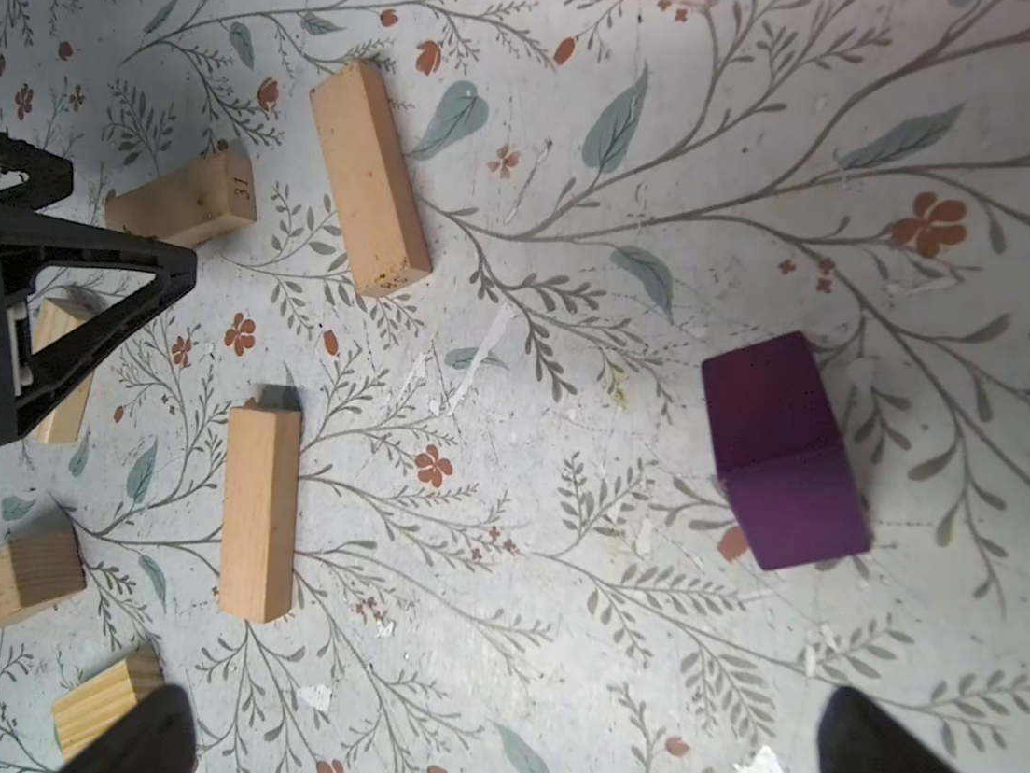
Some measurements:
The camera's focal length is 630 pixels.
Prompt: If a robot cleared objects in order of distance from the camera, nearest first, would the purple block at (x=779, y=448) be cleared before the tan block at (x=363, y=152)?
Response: yes

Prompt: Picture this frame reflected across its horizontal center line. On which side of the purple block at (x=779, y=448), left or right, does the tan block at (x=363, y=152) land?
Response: left

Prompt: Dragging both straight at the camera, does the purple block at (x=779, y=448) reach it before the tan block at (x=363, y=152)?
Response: yes

